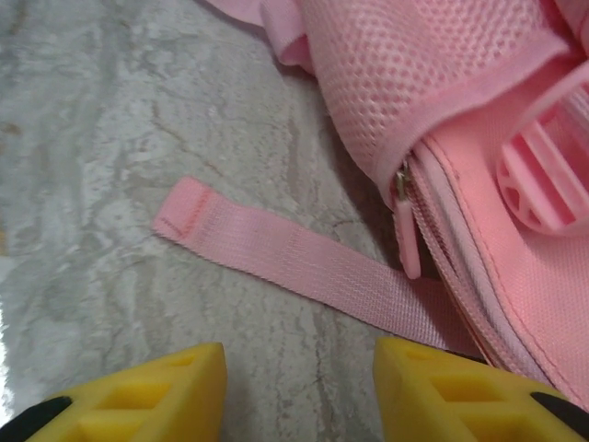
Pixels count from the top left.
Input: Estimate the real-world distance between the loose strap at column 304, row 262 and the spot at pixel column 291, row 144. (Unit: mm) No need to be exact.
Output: 59
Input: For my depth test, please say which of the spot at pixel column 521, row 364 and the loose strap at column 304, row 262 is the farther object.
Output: loose strap at column 304, row 262
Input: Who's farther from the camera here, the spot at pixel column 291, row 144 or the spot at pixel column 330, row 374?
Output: spot at pixel column 291, row 144
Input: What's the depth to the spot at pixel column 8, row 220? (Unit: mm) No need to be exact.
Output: 110
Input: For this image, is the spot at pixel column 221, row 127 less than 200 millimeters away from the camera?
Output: Yes
